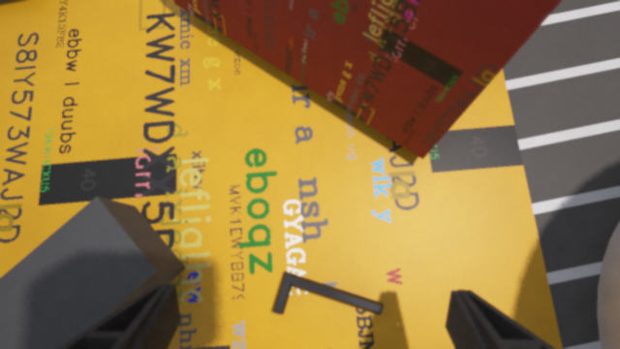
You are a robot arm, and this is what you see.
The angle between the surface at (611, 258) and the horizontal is 78 deg.
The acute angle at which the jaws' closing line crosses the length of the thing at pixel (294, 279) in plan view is 16 deg.
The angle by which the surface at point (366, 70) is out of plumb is 15 deg.
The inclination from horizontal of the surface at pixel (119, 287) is 0 deg.
